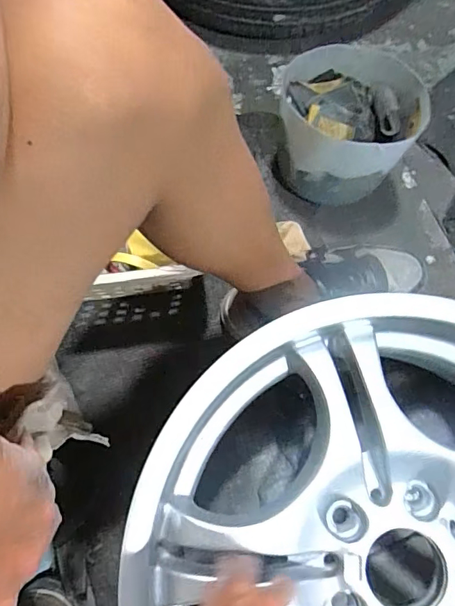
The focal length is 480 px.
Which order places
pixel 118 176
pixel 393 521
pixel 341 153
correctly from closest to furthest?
1. pixel 118 176
2. pixel 393 521
3. pixel 341 153

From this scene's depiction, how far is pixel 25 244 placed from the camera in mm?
242

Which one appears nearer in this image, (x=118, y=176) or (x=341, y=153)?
(x=118, y=176)

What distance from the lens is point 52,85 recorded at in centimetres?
19.7

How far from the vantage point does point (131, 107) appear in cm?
21.0

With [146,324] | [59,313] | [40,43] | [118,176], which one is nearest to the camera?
[40,43]

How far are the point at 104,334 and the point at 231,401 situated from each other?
0.268 meters

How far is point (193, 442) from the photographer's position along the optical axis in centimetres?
43.8

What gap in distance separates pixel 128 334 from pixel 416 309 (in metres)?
0.383

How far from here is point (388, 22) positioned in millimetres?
753

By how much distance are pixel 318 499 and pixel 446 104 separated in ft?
2.002

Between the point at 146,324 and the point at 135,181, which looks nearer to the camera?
the point at 135,181

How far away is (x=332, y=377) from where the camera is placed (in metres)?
0.448

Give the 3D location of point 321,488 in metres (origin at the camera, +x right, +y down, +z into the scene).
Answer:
(0.079, 0.157, 0.403)

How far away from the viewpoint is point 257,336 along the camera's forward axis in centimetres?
41.8

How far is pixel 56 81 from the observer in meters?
0.197

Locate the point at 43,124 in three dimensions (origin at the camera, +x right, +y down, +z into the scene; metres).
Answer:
(-0.078, -0.075, 0.201)

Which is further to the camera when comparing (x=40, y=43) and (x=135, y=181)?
(x=135, y=181)

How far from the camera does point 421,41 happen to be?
746mm

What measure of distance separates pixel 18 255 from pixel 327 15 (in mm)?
651

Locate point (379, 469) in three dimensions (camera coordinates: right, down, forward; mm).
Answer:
(139, 153, 438)

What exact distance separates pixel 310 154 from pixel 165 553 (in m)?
0.455

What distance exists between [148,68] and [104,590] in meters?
0.585
